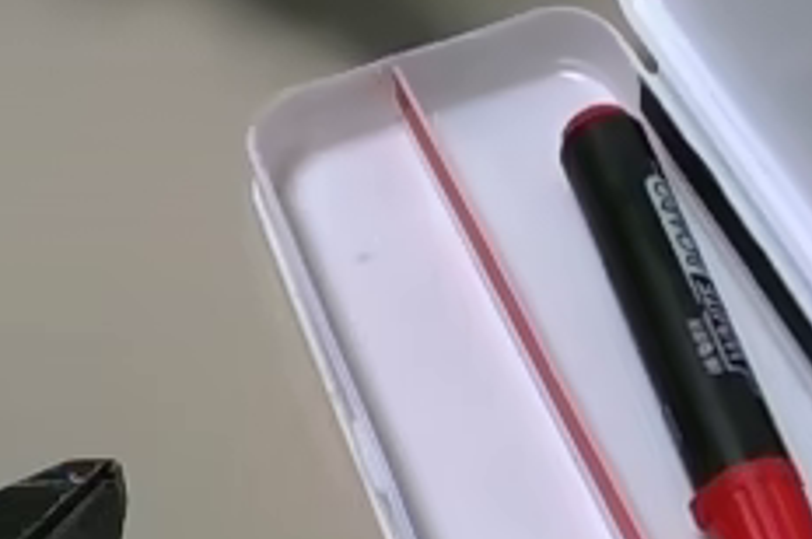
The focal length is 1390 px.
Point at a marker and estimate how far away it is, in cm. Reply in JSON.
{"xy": [754, 509], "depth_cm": 22.9}
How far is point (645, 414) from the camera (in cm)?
25.4
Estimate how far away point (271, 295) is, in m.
0.284
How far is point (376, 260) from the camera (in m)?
0.284
